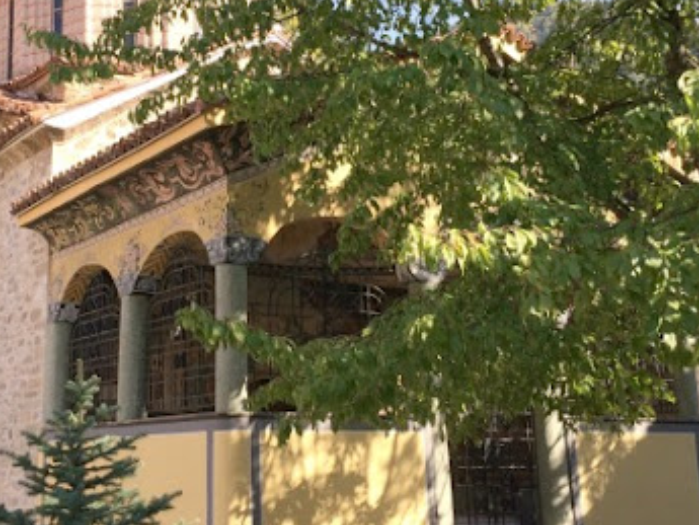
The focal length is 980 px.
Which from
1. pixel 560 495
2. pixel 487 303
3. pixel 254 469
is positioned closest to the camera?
pixel 487 303

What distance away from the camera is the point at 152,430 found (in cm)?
875

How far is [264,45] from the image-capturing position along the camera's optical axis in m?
6.21

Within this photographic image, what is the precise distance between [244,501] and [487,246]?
4487 mm

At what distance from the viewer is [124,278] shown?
979cm

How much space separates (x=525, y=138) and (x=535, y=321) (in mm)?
1103

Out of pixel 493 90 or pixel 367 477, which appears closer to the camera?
pixel 493 90

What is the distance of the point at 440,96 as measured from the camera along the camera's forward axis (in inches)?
198

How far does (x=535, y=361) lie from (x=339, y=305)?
21.2ft

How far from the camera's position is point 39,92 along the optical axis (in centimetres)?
1449

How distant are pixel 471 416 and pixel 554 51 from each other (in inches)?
95.7

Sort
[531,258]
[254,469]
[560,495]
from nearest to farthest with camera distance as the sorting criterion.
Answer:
[531,258], [254,469], [560,495]

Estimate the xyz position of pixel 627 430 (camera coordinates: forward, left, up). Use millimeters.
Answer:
(9954, -2679, -1628)

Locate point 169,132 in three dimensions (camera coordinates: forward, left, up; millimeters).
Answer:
(8231, 1543, 1111)

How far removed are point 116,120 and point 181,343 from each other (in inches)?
133

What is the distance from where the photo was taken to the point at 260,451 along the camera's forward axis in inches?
312

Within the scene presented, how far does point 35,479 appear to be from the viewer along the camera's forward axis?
15.0 ft

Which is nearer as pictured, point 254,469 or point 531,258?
point 531,258

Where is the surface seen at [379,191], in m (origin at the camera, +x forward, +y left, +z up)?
(6.05, -0.18, 0.44)

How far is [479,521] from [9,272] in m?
6.85

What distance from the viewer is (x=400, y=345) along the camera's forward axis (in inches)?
182

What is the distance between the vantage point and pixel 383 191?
20.0ft

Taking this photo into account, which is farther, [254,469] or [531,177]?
[254,469]
